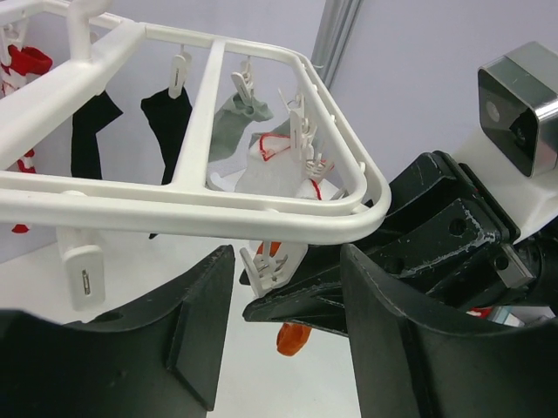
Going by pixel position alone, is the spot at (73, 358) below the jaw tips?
yes
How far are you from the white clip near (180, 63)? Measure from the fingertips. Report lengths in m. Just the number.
0.304
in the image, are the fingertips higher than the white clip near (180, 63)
no
